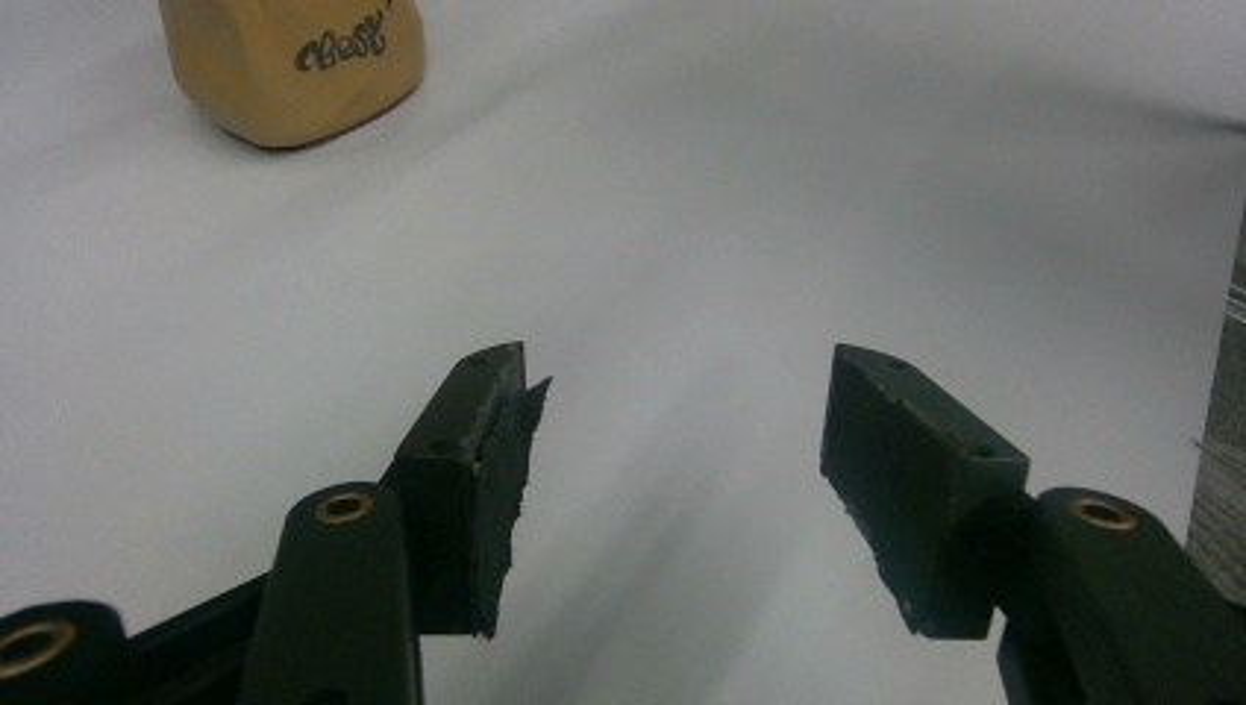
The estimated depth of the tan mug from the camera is 194 mm.
